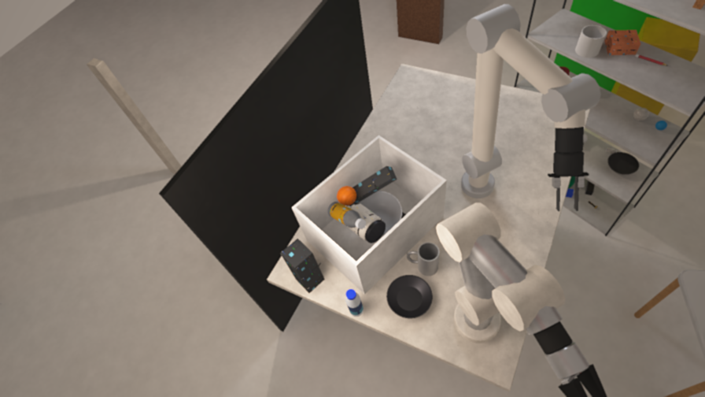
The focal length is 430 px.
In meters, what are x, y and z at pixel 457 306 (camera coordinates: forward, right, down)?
(1.306, 0.321, 0.331)

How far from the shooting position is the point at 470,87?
1.875 m

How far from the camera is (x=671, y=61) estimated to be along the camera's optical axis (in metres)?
1.710

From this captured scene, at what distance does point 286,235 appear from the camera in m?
1.934

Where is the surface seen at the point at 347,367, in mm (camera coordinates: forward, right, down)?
(2088, -25, 825)

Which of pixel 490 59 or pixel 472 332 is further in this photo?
pixel 472 332

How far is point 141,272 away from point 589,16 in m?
2.966

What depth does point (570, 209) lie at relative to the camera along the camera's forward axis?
94.18 inches

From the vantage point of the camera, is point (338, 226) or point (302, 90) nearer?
point (338, 226)

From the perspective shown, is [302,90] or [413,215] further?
[302,90]

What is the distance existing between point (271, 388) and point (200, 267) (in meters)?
0.845

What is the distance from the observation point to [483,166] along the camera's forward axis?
1419 mm

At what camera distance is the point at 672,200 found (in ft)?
7.721

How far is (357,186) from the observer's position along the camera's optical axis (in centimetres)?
145.0

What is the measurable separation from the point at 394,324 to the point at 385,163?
1.891 feet

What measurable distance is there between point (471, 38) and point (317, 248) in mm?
827

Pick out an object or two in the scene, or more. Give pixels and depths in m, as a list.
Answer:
- plate [409,296]: 1.376 m
- box [374,183]: 1.413 m
- bottle [345,215]: 1.300 m

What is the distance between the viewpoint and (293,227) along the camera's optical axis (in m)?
1.971
